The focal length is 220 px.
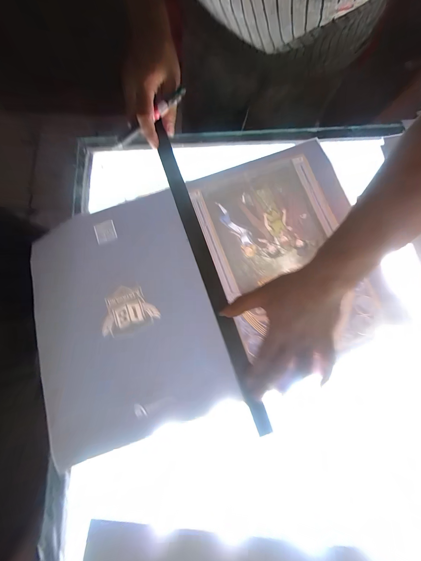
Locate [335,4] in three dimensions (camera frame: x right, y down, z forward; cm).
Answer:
(10.7, -23.4, 18.8)

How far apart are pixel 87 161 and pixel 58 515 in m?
0.474

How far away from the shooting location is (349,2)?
0.187m

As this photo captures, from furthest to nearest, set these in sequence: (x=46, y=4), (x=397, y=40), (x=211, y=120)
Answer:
(x=46, y=4)
(x=397, y=40)
(x=211, y=120)

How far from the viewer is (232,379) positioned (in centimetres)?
28.0

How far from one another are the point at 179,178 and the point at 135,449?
1.384 ft

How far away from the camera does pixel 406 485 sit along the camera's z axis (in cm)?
32.3

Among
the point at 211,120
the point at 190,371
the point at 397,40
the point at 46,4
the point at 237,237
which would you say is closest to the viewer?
the point at 190,371

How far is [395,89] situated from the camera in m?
0.754

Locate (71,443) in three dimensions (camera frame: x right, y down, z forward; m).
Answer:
(-0.168, 0.198, 0.268)

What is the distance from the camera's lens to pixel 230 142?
0.353 m

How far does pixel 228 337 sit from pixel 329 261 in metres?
0.156

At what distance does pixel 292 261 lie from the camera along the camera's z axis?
0.309m

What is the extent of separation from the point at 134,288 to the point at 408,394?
45.7 centimetres

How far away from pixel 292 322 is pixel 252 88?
1.570ft

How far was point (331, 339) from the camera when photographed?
268 millimetres

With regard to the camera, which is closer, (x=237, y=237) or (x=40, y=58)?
(x=237, y=237)

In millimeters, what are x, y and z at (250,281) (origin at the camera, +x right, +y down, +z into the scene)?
(55, 1, 306)

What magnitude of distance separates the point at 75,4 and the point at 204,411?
64.24 inches

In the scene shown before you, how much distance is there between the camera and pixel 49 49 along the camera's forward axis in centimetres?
95.3

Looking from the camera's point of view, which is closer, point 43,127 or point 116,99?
point 43,127

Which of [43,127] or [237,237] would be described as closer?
[237,237]

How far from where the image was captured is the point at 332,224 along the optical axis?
0.318 metres
